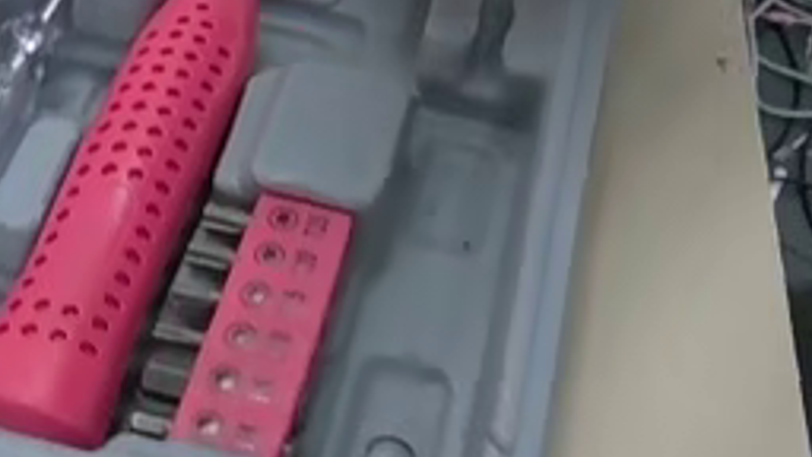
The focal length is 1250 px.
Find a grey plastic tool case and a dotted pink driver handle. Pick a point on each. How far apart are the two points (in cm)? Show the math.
Grey plastic tool case: pixel (432, 55), depth ~ 23.3 cm
Dotted pink driver handle: pixel (45, 366), depth ~ 17.3 cm
Offset in the image plane ~ 7.5 cm
Depth offset = 23.3 - 17.3 = 6.0 cm
Distance = sqrt(offset in the image plane**2 + depth offset**2) = sqrt(7.5**2 + 6.0**2) = 9.6 cm
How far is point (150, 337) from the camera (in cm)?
18.9
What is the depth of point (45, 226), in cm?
20.1
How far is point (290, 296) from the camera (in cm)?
18.6
